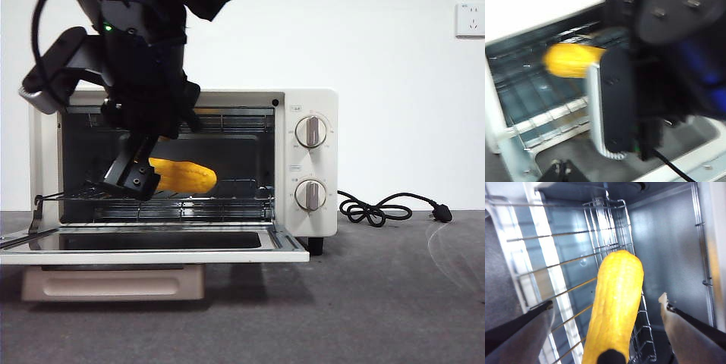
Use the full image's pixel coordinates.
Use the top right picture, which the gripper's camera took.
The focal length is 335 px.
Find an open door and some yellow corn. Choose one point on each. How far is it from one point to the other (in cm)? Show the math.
Open door: at (691, 173), depth ≈ 38.2 cm
Yellow corn: at (573, 60), depth ≈ 39.7 cm
Gap in the image plane ≈ 18.6 cm
Depth gap = 39.7 − 38.2 = 1.5 cm
Distance = √(gap in the image plane² + depth gap²) = √(18.6² + 1.5²) = 18.7 cm
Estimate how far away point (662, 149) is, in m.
0.45
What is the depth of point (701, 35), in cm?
18.2
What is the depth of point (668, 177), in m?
0.38
